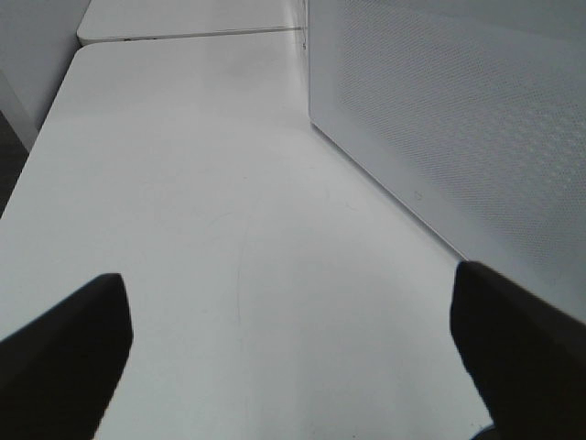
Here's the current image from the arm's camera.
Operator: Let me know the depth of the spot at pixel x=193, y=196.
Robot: 19.3 inches.
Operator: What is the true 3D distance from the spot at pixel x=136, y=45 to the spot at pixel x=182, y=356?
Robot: 20.3 inches.
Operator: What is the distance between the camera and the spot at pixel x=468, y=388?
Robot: 13.6 inches.
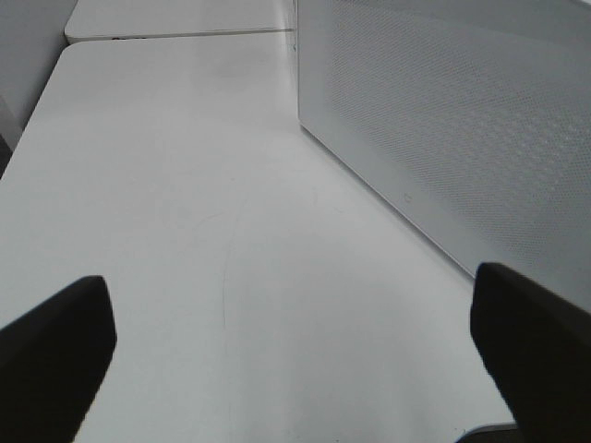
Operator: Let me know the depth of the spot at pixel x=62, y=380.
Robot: 3.8 inches.
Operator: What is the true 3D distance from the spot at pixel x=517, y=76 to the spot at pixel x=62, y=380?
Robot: 11.0 inches.
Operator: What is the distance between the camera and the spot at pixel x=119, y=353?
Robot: 14.6 inches.
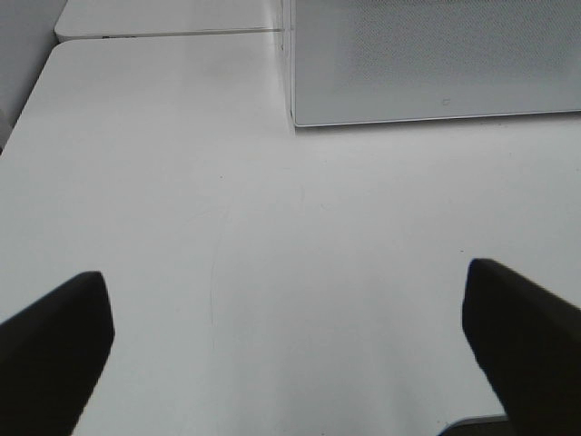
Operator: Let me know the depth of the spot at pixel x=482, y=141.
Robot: 20.8 inches.
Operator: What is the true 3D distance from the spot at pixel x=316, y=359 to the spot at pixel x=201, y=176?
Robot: 9.4 inches.
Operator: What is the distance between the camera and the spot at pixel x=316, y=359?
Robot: 14.3 inches.
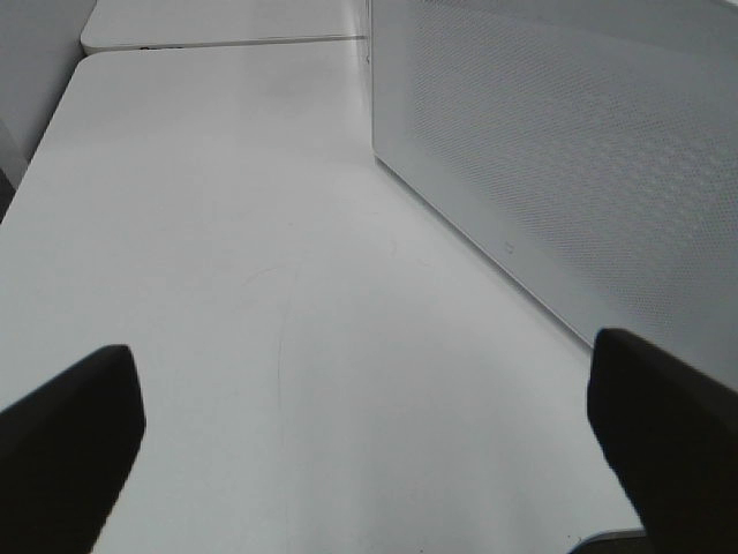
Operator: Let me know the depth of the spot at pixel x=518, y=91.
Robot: 13.7 inches.
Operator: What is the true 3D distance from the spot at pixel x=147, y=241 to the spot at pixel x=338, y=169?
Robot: 7.2 inches.
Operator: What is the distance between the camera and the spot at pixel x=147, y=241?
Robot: 19.1 inches.
